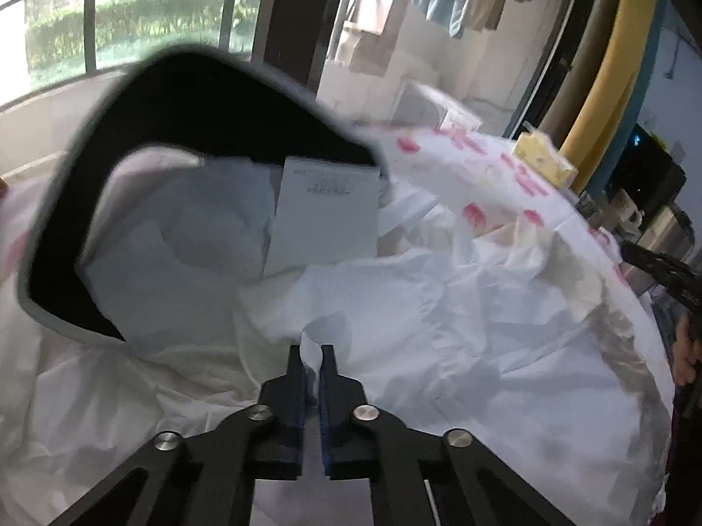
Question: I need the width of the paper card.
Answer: About 5.7 cm

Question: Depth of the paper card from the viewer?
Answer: About 16.4 cm

